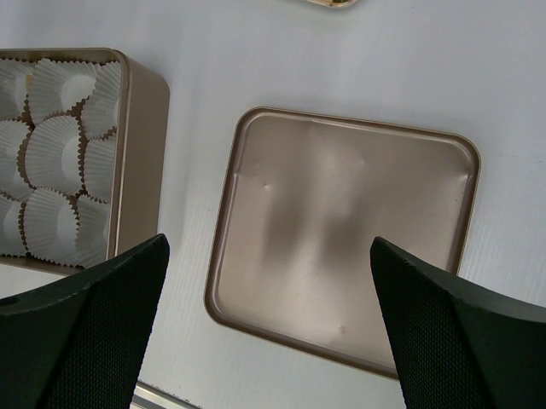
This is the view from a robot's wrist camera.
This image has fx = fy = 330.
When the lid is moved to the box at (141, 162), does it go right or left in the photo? left
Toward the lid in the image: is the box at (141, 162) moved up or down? down
